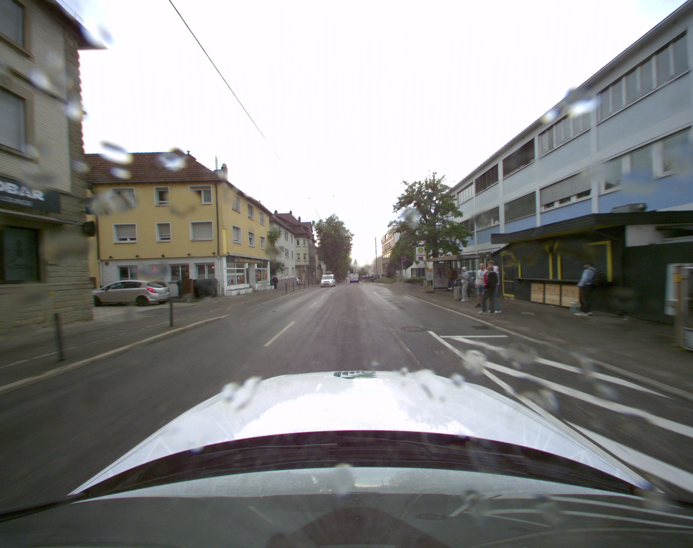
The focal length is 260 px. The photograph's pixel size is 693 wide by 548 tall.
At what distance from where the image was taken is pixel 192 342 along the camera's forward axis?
6499 mm

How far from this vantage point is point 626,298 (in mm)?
7493

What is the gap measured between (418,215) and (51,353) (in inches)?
907

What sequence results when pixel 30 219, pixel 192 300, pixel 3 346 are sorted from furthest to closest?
pixel 192 300, pixel 30 219, pixel 3 346

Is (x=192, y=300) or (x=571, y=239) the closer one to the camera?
(x=571, y=239)

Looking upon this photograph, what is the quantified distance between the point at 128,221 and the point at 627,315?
28.8m

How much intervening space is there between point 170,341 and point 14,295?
5566 millimetres

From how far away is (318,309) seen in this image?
1161cm

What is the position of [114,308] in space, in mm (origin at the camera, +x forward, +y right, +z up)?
(13483, -12341, -1850)

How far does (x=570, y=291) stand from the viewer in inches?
362

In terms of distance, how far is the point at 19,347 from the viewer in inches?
247

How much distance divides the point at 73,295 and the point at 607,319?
17.3 metres

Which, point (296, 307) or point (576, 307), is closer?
point (576, 307)

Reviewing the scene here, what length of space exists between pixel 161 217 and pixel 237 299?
9565mm

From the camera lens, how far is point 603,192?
482 inches

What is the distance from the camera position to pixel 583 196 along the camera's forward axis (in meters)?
13.4

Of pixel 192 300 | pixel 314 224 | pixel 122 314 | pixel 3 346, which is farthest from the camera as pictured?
pixel 314 224

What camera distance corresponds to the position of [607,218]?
289 inches

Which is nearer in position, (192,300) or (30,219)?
(30,219)

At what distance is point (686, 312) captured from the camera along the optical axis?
191 inches

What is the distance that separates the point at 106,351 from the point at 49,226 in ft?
21.6

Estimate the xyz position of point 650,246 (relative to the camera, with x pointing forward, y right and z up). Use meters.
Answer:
(6.85, 7.91, 0.68)

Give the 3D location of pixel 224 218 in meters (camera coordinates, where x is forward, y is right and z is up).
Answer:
(20.77, -10.17, 4.23)
